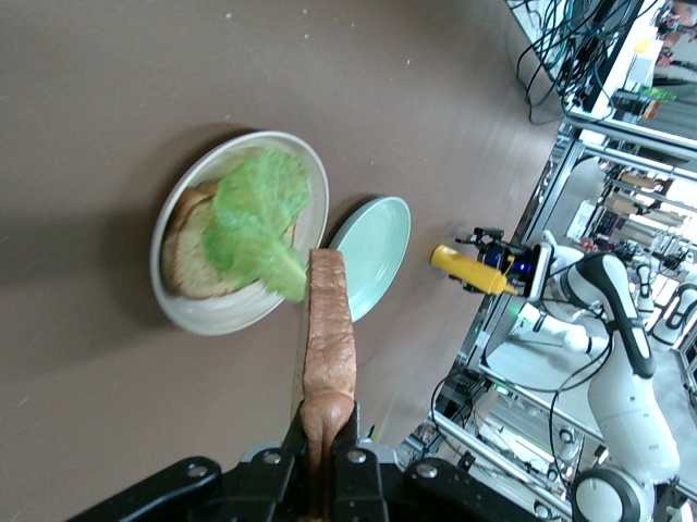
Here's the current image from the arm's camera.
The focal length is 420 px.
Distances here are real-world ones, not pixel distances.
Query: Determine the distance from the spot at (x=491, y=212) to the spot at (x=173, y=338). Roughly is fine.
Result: 95 centimetres
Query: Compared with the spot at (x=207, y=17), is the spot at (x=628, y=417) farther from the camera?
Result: yes
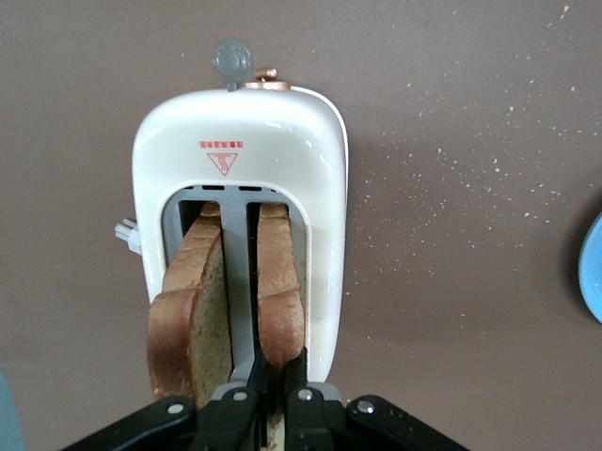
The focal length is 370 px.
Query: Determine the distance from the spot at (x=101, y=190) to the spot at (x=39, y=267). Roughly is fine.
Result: 14 centimetres
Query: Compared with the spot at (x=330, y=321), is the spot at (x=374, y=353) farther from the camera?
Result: yes
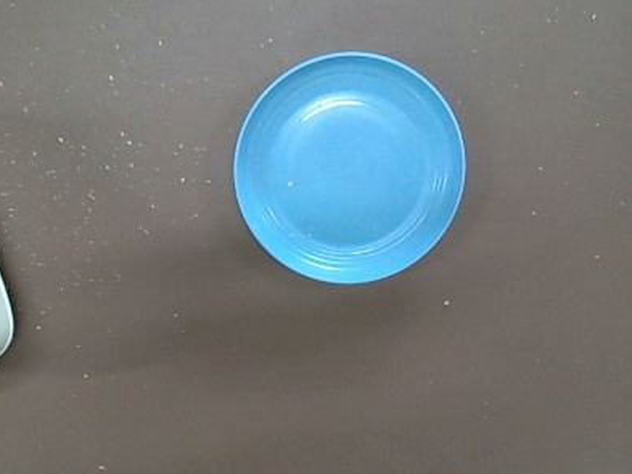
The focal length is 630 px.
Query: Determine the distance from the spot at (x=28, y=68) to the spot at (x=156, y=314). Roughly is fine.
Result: 24 centimetres
